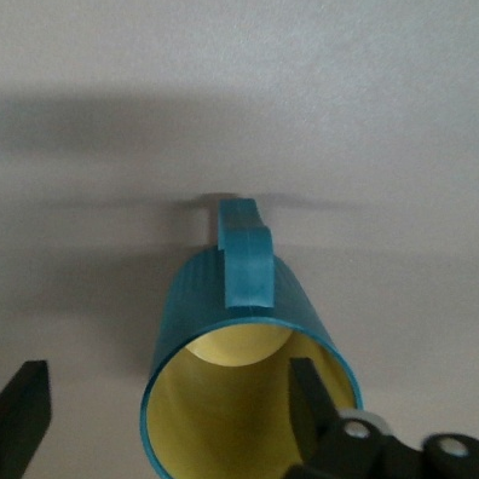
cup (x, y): [223, 309]
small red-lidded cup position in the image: not found
